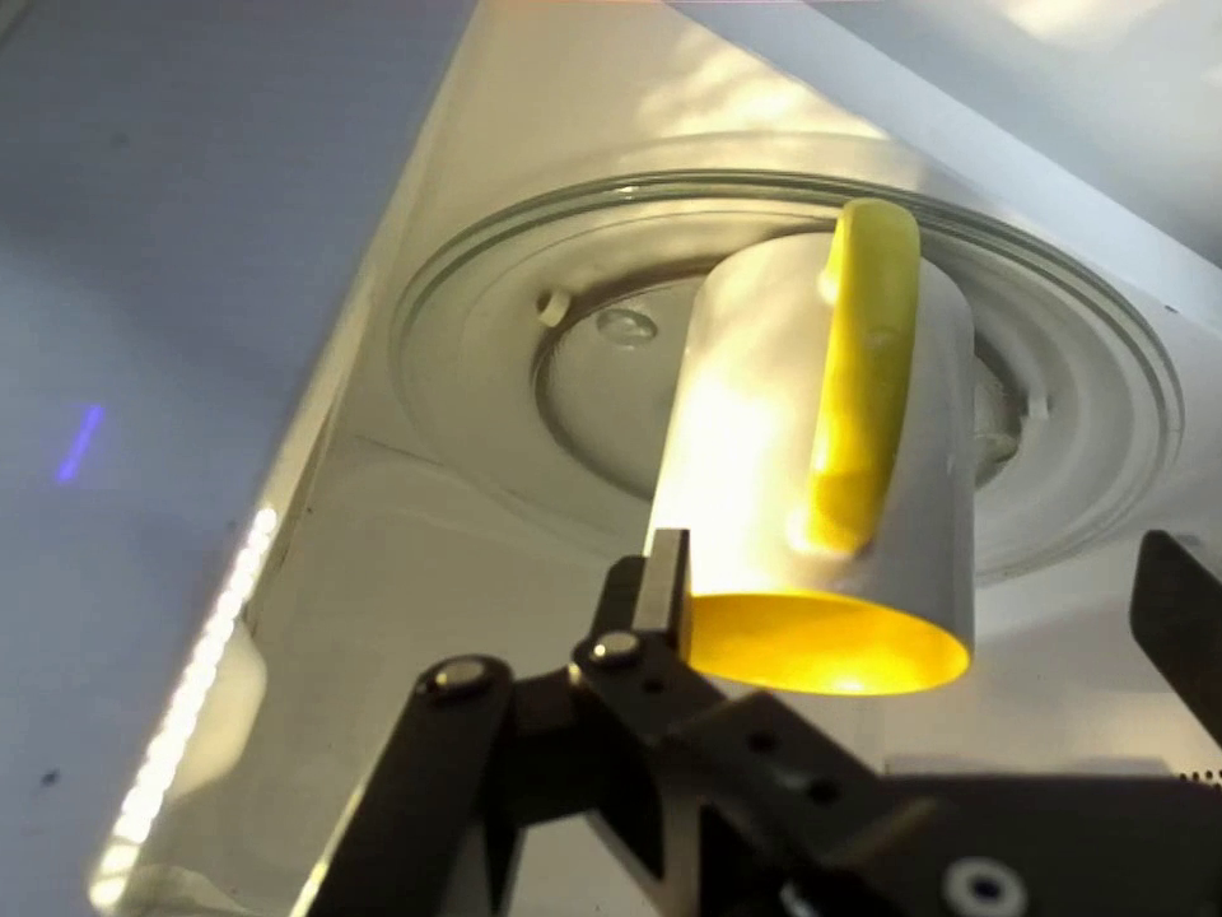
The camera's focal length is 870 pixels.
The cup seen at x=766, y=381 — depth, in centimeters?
approximately 20.1cm
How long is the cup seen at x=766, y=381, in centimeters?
approximately 12.5cm
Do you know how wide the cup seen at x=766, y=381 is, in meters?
approximately 0.076m
